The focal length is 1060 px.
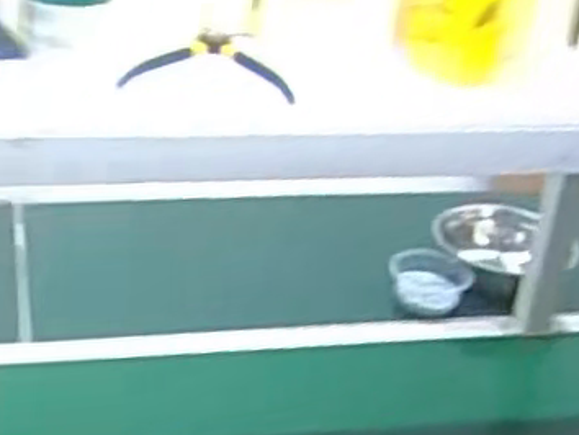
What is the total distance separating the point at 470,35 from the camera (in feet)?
2.654

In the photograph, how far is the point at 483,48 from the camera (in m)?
0.811

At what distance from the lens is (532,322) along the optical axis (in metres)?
1.392

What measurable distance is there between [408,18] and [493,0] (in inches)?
2.76

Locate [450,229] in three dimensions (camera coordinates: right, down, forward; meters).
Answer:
(0.228, 0.018, 1.505)

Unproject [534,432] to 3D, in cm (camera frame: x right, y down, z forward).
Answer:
(37.5, 33.0, 162.3)

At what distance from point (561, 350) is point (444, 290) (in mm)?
260

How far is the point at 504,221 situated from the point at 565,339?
0.662ft

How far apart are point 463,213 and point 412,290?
17.0 centimetres

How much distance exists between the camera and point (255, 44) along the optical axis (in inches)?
33.26

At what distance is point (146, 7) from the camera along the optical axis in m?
0.866

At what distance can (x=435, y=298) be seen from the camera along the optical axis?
1.411 m

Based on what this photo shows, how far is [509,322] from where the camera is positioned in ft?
4.619

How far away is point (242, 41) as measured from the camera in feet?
2.800

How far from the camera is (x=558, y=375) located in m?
1.573

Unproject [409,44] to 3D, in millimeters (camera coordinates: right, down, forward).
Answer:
(94, -135, 838)
